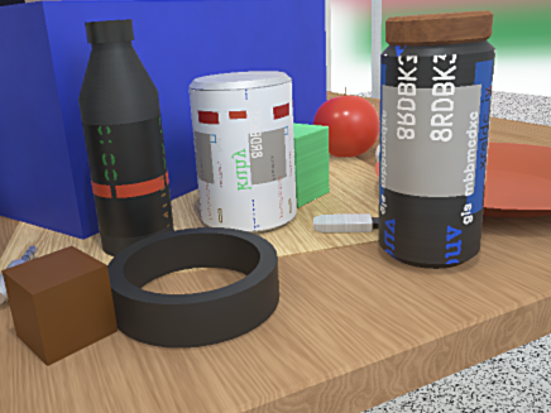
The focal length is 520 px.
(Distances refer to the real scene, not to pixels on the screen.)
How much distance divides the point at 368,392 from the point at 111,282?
136 millimetres

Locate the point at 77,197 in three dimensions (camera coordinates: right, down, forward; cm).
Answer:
(-14.5, -0.6, 37.3)

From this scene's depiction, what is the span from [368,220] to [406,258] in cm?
6.2

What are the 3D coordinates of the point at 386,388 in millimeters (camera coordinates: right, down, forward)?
(51, 85, 253)

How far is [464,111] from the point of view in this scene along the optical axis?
0.926 feet

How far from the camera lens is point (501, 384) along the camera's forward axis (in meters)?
1.333

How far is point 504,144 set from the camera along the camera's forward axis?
0.507 metres

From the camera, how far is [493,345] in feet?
0.925

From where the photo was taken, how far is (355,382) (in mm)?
242

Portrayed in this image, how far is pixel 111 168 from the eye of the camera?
328 millimetres

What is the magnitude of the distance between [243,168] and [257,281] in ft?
0.375

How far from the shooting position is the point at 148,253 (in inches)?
12.25

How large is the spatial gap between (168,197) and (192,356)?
14.1cm

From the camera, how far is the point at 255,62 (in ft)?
1.761

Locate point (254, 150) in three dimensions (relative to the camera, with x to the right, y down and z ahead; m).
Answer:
(-0.014, -0.038, 0.354)

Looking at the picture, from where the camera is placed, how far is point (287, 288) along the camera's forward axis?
306 millimetres
